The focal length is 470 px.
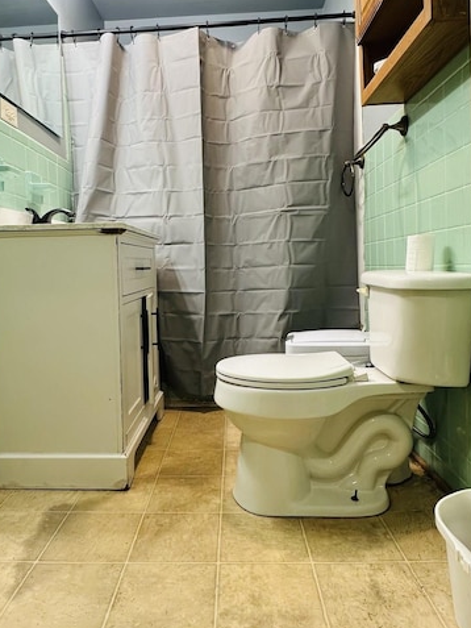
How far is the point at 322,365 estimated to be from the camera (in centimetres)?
142

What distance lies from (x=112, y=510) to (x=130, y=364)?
49 centimetres

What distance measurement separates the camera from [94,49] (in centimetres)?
219

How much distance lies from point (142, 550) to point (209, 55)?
6.90 ft

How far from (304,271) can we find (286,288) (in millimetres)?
122

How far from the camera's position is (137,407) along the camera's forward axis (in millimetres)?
1809

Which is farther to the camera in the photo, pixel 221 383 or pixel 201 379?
pixel 201 379

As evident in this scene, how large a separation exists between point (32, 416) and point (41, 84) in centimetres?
147

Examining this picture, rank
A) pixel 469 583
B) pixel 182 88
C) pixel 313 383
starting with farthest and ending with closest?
pixel 182 88 > pixel 313 383 > pixel 469 583

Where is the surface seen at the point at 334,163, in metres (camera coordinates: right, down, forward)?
(0.47, -0.73, 2.27)

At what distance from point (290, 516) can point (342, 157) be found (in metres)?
1.65

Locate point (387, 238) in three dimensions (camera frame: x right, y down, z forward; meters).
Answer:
(0.62, -0.32, 1.96)

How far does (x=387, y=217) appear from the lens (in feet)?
6.35

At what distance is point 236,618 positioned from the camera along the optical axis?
39.8 inches

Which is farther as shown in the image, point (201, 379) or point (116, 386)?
point (201, 379)

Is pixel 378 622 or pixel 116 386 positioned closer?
pixel 378 622

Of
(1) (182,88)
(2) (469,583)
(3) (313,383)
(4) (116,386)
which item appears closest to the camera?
(2) (469,583)

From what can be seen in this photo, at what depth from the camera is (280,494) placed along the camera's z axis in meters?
1.40

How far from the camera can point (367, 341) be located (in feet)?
5.82

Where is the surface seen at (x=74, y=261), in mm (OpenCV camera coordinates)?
(-532, -177, 1519)

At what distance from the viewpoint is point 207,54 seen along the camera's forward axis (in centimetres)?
221

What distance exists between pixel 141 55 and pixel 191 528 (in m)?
2.04

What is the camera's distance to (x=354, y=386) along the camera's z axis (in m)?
1.35
